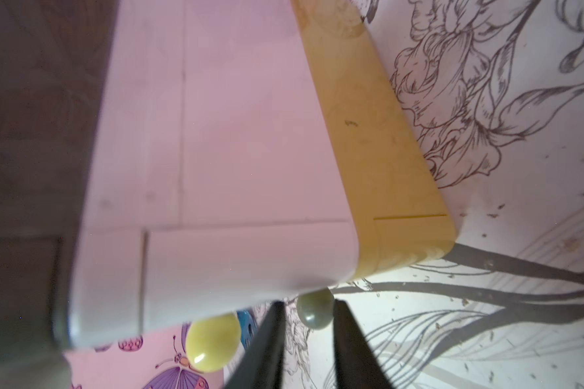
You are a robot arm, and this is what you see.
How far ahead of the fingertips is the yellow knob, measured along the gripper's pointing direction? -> About 1.2 cm.
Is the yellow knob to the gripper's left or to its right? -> Left.
